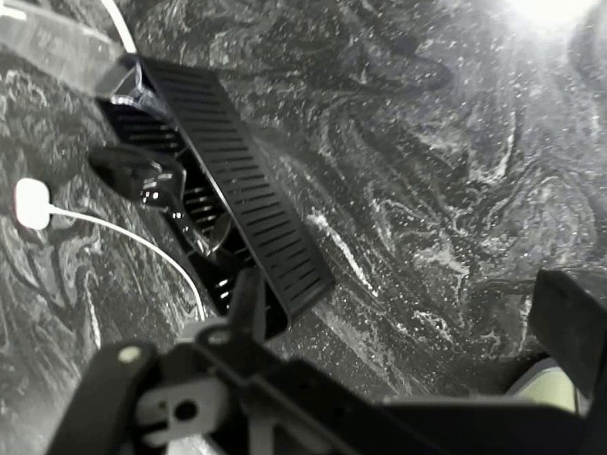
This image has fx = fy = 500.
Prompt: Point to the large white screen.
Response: can't see any large white screen

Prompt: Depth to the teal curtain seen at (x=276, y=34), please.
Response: no teal curtain in view

Prompt: Camera-to-pixel (x=356, y=411) range?
Response: 8.4 centimeters

